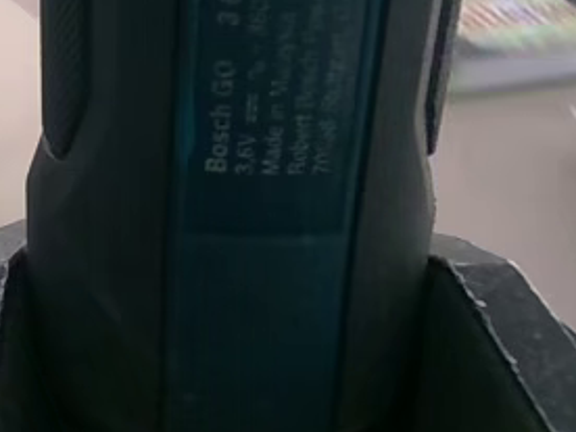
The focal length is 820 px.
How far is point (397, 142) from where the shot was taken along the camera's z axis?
0.067 meters

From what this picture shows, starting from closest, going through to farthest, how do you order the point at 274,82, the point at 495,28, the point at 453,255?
1. the point at 274,82
2. the point at 453,255
3. the point at 495,28

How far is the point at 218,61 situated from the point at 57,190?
19mm

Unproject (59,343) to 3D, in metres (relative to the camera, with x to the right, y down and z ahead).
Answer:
(-0.020, 0.011, 0.073)

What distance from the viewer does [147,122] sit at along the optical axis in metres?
0.061

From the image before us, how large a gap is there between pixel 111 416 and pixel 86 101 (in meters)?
0.028

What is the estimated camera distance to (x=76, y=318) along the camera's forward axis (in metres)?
0.071

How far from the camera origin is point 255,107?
6.1cm

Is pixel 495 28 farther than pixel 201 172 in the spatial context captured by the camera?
Yes

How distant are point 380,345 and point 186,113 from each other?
1.12 inches

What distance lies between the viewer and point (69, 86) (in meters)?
0.064

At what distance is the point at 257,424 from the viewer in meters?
0.072

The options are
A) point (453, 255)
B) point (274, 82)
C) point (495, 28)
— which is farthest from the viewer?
point (495, 28)

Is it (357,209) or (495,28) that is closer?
(357,209)

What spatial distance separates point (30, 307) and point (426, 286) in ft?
0.121

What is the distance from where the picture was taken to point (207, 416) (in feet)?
0.233

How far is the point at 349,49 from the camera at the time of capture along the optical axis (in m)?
0.061

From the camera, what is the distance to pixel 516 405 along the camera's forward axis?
66mm

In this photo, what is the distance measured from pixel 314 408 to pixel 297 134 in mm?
25

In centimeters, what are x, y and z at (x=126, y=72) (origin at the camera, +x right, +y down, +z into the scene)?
(-1.2, -1.1, 6.1)

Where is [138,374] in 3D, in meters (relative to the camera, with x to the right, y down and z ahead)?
(-0.013, 0.013, 0.070)

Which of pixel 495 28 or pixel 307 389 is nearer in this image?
pixel 307 389
